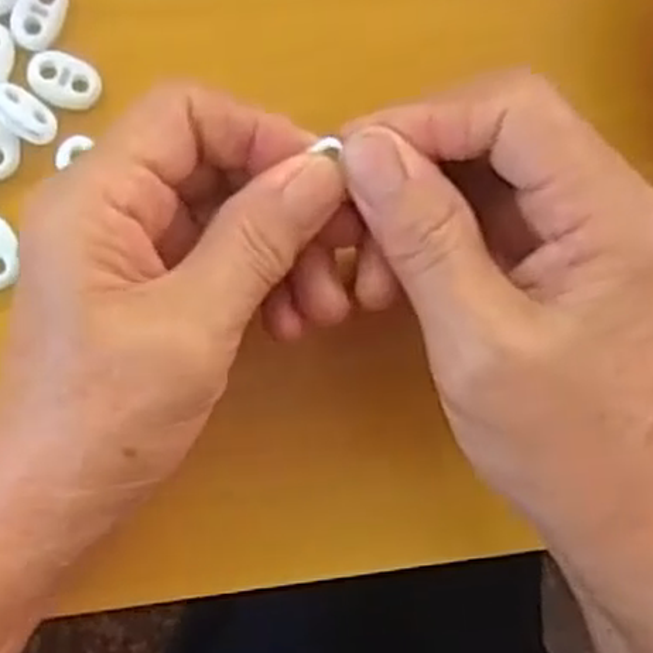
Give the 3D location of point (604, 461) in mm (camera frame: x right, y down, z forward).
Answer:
(63, 32, 242)

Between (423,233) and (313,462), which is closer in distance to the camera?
(423,233)

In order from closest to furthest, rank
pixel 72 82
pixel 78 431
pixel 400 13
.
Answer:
pixel 78 431 → pixel 72 82 → pixel 400 13

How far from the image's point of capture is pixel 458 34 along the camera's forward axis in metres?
0.336

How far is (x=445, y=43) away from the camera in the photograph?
0.335 meters

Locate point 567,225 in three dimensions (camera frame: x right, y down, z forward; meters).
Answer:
(0.056, -0.024, 0.247)

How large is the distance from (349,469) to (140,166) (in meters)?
0.125

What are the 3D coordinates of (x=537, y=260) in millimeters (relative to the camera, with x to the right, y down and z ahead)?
(50, -16, 251)

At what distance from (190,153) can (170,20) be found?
0.252 feet

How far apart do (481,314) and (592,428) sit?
36mm

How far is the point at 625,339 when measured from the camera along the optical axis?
244 mm

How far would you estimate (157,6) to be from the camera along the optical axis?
30.6 centimetres

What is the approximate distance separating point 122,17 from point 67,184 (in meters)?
0.090

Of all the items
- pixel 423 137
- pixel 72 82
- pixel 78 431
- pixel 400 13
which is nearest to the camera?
pixel 78 431

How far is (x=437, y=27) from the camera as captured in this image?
1.093 ft

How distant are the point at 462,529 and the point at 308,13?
170 mm

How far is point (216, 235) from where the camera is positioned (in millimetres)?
248

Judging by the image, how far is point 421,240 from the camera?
0.250 m

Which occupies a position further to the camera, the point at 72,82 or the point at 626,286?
the point at 72,82

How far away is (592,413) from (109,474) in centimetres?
11.4

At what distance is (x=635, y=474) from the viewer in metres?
0.244

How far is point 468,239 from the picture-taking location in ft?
0.824

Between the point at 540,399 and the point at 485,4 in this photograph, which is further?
the point at 485,4
